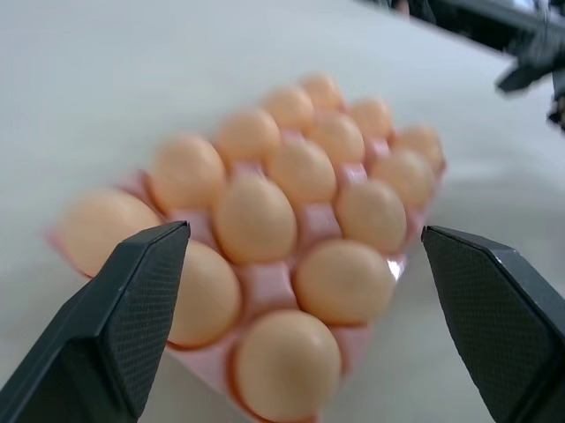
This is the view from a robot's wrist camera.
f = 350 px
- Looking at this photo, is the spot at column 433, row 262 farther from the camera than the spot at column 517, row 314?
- yes
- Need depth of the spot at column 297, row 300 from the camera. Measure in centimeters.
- 14.4 centimetres
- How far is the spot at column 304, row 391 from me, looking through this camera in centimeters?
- 11.2 centimetres
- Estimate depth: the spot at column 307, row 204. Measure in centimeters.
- 17.5 centimetres
